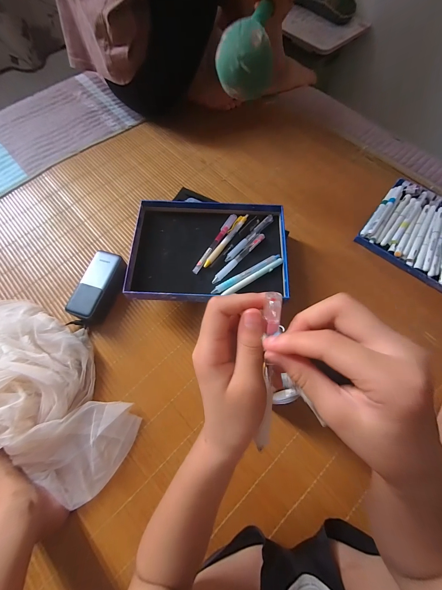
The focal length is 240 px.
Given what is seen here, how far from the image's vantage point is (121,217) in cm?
54.9

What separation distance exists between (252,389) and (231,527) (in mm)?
349

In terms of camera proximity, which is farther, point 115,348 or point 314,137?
point 314,137

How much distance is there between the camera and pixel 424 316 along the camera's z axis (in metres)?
0.46

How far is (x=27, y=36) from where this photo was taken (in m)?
0.97

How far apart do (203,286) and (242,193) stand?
294mm

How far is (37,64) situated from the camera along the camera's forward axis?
103.2cm

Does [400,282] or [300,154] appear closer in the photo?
[400,282]

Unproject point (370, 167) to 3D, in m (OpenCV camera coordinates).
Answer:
(0.361, -0.307, 0.590)

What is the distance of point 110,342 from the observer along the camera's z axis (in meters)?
0.45

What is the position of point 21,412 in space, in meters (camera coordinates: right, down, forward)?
(-0.287, 0.168, 0.352)

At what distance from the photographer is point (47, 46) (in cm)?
105.7

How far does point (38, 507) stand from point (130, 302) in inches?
12.26

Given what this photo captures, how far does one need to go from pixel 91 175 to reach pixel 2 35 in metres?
0.92

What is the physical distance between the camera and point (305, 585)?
240 mm

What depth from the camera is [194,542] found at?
0.20 m

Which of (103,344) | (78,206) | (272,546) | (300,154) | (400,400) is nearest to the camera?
(400,400)

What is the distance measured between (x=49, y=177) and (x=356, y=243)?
28.50 inches

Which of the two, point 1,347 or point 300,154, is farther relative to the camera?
point 300,154

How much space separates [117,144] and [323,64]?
1.00m

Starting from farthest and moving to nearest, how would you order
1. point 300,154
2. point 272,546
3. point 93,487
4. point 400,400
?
point 300,154, point 93,487, point 272,546, point 400,400

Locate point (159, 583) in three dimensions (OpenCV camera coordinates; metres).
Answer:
(-0.048, 0.226, 0.192)

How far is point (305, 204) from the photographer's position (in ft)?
1.86
